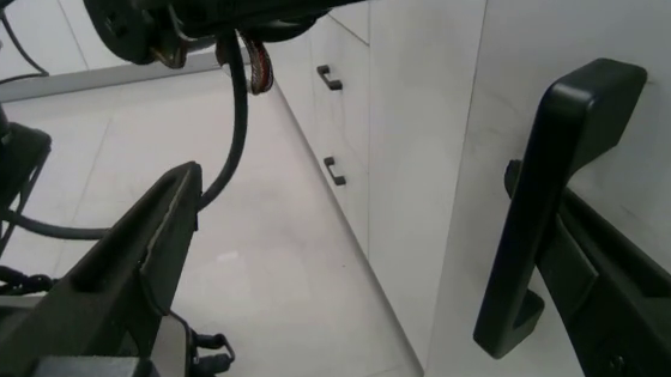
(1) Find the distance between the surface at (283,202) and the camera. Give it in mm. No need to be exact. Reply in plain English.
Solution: Somewhere near 1110 millimeters.
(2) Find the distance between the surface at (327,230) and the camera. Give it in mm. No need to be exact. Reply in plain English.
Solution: Somewhere near 1014 millimeters.
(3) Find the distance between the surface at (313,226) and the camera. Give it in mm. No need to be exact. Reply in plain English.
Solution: Somewhere near 1028 millimeters.
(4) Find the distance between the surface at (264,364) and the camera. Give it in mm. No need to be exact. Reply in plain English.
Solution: Somewhere near 740 millimeters.
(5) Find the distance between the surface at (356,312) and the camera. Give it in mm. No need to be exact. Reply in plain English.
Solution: Somewhere near 819 millimeters.
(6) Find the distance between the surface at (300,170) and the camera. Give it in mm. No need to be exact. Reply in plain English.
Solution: Somewhere near 1221 millimeters.
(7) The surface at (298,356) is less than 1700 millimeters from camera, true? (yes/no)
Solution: Yes.
